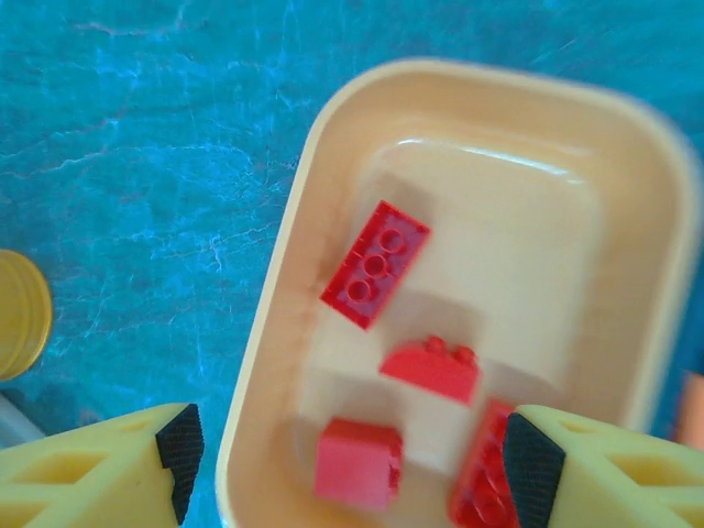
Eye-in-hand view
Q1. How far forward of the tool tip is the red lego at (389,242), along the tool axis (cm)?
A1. Looking down the gripper's axis, the fingertips are behind the red lego at (389,242) by 14.5 cm.

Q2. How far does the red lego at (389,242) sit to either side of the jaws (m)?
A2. The lateral offset of the red lego at (389,242) from the gripper fingertips is 0.020 m right.

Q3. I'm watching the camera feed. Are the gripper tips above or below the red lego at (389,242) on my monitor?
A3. The gripper tips appear below the red lego at (389,242) in the shot.

